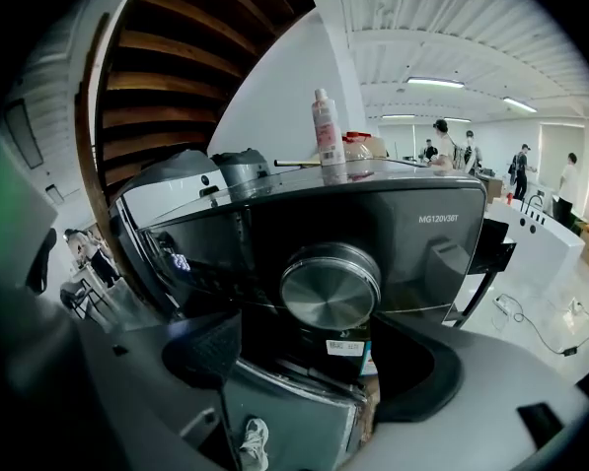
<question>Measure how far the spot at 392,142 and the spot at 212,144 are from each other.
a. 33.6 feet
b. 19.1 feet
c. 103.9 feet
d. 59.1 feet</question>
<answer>b</answer>
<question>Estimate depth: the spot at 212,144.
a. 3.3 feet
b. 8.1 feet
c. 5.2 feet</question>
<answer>c</answer>
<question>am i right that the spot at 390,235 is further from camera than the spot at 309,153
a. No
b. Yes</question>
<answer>a</answer>
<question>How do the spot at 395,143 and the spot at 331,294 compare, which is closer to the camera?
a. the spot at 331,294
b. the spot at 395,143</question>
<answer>a</answer>
